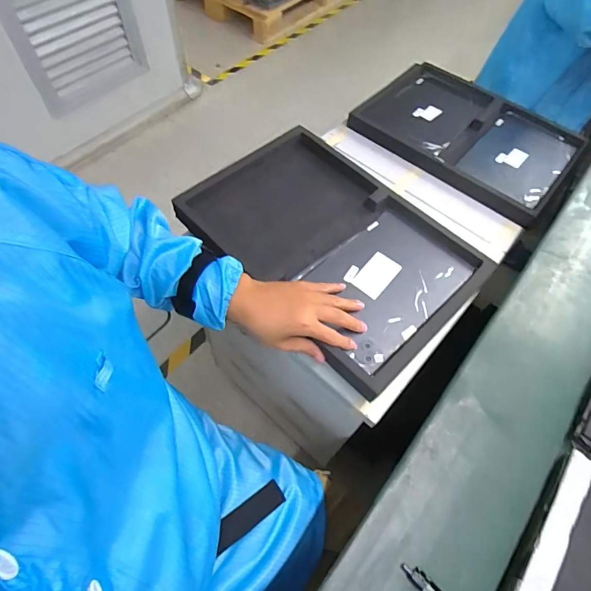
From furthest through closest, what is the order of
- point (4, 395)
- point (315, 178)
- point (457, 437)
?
1. point (315, 178)
2. point (457, 437)
3. point (4, 395)

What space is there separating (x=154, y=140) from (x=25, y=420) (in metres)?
1.556

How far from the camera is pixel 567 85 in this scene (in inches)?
38.84

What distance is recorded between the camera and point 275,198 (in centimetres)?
67.2

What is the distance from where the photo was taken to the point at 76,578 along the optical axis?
0.257 metres

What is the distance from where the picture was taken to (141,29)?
133.8cm

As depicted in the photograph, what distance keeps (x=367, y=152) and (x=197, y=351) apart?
0.720m

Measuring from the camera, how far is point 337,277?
0.583m

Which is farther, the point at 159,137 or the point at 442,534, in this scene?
the point at 159,137

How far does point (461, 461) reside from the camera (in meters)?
0.399

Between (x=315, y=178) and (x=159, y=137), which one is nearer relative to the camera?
(x=315, y=178)

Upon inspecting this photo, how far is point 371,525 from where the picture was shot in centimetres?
37.3

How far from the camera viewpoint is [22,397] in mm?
223

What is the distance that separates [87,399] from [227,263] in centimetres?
26.0

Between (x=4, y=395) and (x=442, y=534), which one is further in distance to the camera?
(x=442, y=534)

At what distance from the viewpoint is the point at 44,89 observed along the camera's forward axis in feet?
4.068

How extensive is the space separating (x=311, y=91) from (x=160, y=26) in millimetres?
662

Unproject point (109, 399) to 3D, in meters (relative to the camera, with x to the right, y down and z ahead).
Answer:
(-0.137, 0.076, 0.290)

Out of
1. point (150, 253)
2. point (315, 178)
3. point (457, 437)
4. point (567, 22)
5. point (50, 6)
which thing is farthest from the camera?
point (50, 6)

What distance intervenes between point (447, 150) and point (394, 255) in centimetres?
31.9

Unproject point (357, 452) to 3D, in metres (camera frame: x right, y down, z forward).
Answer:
(0.159, 0.406, 1.021)

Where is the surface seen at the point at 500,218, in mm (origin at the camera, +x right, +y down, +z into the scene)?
(376, -142, 724)

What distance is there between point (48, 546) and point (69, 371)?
106 millimetres
